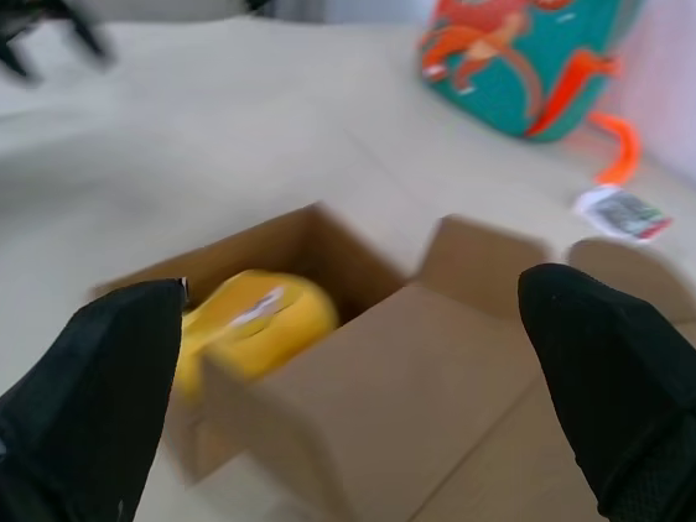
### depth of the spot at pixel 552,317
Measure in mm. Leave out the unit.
87

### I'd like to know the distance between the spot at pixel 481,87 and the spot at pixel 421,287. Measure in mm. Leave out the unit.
445

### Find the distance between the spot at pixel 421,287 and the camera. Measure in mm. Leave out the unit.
268

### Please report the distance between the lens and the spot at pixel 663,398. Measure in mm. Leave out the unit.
62

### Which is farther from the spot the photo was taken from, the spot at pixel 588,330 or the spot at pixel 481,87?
spot at pixel 481,87

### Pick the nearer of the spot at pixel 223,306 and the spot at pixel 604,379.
spot at pixel 604,379

